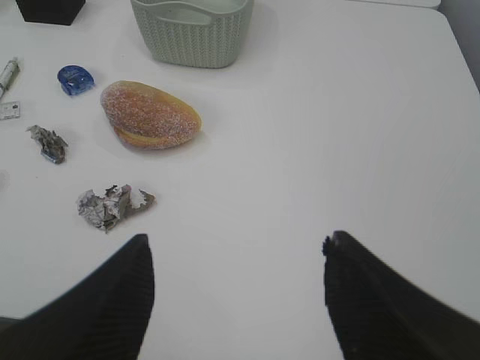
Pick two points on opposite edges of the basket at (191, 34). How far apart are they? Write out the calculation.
Real size ≈ 13.4 cm
Opposite edges: (141, 34), (245, 34)
Size in the image = 245 - 141 = 104 px
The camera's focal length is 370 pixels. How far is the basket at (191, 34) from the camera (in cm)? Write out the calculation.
Distance from the camera = focal length * real size / size in the image = 370 * 13.4 / 104 = 47.7 cm
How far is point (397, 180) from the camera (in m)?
0.414
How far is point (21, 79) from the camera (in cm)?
48.5
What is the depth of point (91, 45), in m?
0.535
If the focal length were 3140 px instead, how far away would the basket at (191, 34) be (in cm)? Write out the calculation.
Distance from the camera = focal length * real size / size in the image = 3140 * 13.4 / 104 = 404.6 cm
